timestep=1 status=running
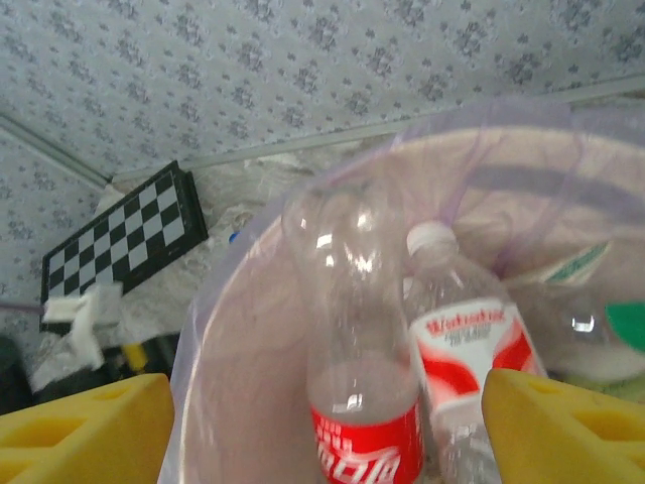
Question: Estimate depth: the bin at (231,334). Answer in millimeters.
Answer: 225

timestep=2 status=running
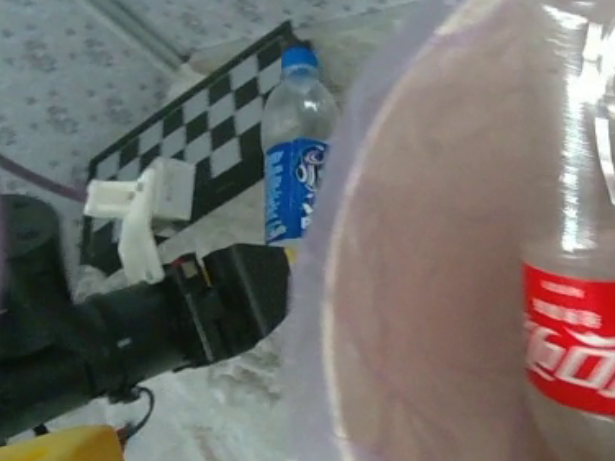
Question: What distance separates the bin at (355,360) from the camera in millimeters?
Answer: 198

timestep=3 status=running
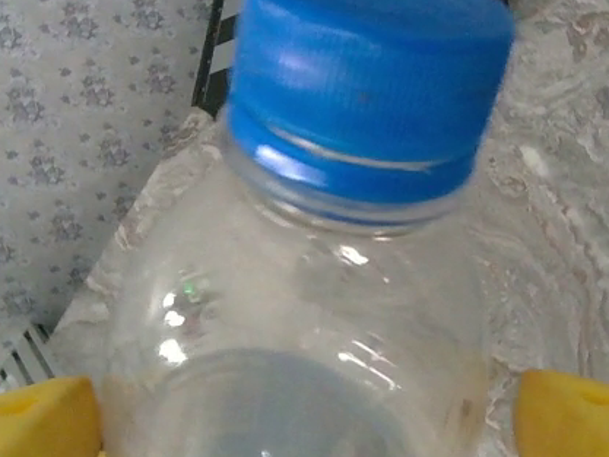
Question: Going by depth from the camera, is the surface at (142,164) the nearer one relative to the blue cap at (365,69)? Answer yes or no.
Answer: No

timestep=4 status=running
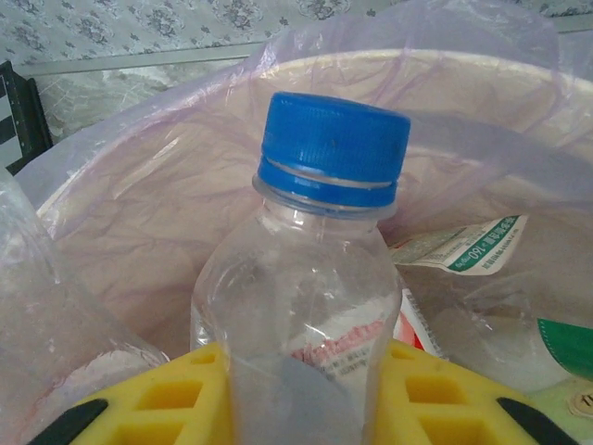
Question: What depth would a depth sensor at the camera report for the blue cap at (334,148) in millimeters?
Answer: 71

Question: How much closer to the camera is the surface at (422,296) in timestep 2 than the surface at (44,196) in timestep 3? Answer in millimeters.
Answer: 471

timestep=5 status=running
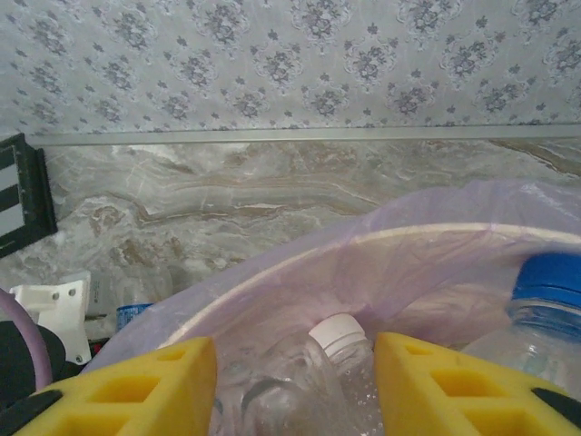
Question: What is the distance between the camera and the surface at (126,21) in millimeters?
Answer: 419

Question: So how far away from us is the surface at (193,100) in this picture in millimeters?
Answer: 525

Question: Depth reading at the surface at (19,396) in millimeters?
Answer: 187

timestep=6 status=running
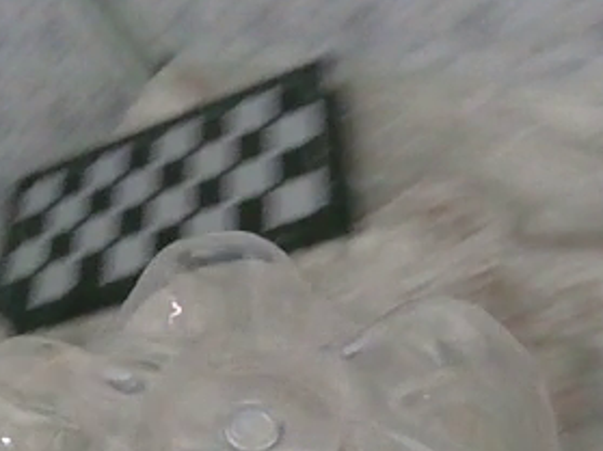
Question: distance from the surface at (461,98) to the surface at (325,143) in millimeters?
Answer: 124

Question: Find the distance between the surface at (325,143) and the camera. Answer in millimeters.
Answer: 704

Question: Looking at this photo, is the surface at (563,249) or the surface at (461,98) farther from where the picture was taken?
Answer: surface at (461,98)

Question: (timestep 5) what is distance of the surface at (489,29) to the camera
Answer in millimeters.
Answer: 388

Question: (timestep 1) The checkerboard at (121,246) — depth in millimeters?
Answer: 705

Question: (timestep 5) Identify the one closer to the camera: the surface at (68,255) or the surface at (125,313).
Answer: surface at (125,313)

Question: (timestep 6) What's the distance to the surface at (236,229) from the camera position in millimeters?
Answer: 687

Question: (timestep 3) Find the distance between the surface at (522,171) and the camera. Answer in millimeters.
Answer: 450

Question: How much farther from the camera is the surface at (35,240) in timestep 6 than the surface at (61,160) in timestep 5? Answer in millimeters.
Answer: 221

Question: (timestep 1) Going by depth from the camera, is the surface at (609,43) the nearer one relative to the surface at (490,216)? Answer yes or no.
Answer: No

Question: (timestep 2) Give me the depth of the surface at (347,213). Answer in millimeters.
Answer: 214

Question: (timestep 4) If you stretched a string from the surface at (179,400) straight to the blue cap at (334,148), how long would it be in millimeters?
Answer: 58

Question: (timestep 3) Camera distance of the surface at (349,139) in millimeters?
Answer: 77

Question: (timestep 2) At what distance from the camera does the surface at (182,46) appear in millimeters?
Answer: 1016

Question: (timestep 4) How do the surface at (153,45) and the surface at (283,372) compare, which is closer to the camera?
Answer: surface at (283,372)

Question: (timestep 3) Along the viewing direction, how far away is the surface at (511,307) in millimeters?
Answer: 422

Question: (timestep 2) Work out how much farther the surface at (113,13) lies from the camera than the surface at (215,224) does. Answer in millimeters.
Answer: 192

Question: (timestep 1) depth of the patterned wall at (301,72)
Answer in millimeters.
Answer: 570

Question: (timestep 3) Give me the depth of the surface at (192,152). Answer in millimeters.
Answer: 697

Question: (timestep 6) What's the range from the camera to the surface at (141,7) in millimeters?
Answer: 933

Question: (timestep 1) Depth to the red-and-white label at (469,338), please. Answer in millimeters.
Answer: 197

